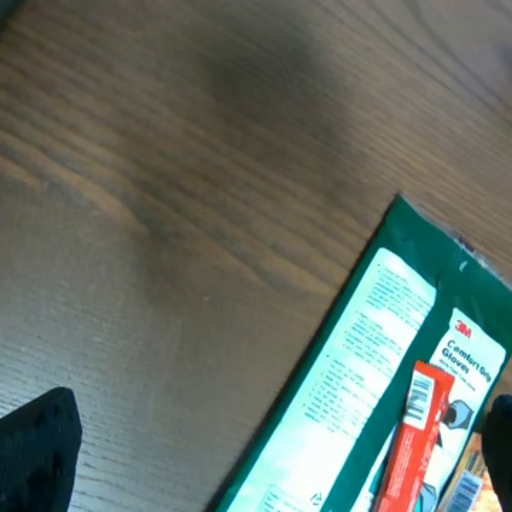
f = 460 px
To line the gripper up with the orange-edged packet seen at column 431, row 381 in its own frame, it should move 9.7cm right and 13.4cm down.
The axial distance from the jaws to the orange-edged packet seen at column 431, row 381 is 16.5cm.
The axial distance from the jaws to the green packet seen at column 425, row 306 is 19.4cm.
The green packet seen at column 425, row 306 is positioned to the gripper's right.
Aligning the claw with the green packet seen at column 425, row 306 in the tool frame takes 9.5cm right and 9.4cm down.
